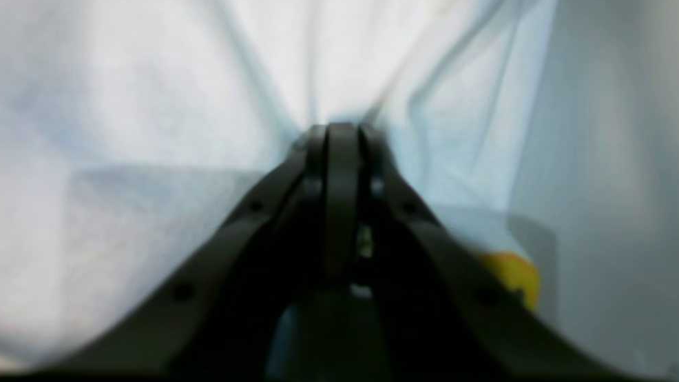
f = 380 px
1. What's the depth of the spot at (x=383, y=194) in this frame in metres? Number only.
0.093
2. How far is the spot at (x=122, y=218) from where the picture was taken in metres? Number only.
0.131
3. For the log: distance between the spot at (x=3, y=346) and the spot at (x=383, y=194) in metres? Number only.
0.152
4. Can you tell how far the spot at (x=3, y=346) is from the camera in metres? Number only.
0.139
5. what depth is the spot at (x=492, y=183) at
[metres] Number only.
0.122
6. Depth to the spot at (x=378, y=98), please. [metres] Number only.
0.124
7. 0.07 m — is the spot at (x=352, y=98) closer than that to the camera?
nope
